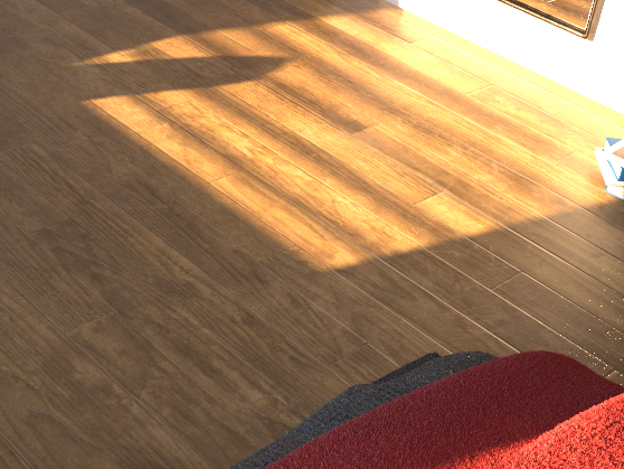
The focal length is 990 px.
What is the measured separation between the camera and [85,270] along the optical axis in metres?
2.07

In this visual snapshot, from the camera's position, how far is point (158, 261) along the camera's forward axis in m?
2.12

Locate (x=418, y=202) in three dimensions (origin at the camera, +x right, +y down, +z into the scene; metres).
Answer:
(0.26, -0.08, 2.41)

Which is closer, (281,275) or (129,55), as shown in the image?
(281,275)

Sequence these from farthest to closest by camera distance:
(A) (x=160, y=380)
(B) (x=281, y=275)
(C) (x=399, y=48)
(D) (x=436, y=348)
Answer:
(C) (x=399, y=48), (B) (x=281, y=275), (D) (x=436, y=348), (A) (x=160, y=380)

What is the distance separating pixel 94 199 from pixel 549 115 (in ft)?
4.33

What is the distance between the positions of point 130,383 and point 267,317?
0.33m

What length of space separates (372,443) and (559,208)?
1558mm

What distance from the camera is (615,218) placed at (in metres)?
2.42

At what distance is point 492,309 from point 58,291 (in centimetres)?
89

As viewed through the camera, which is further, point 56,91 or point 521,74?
point 521,74

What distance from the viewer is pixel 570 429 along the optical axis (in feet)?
3.02

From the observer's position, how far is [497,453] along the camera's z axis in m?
1.01

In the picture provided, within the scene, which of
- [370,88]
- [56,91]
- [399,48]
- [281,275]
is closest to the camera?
[281,275]

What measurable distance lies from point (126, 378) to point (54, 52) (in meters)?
1.39

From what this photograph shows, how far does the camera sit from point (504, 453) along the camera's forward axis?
1007 mm

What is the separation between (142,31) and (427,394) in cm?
220

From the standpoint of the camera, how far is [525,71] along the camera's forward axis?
3084mm

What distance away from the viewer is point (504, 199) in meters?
2.45

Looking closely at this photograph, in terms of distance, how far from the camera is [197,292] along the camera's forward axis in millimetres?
2038

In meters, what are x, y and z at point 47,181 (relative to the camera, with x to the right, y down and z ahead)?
(-0.61, -0.12, 2.33)

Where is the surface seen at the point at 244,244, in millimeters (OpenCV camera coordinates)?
(-149, 23, 2194)

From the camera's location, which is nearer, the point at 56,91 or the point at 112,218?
the point at 112,218
